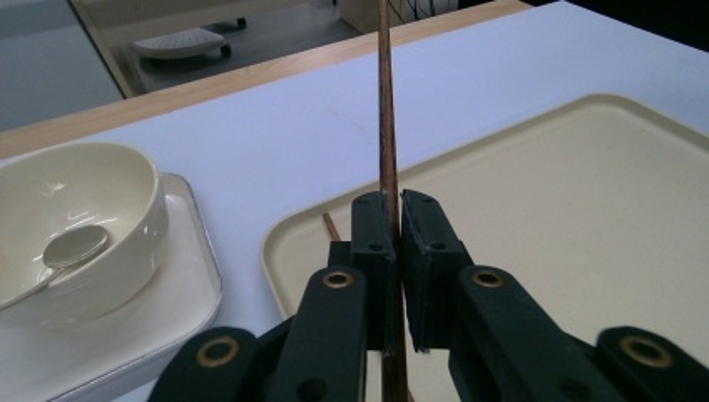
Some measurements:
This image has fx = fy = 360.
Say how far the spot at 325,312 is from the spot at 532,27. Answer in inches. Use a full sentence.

The estimated distance from the spot at 532,27 to the spot at 325,312 is 22.3 inches.

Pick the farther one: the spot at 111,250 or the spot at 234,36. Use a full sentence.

Depth comparison of the spot at 111,250 and the spot at 234,36: the farther is the spot at 234,36.

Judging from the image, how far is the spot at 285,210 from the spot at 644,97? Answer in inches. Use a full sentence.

distance from the spot at 285,210 to the spot at 644,97 is roughly 15.1 inches

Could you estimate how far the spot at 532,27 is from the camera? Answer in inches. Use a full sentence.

The depth of the spot at 532,27 is 19.6 inches.

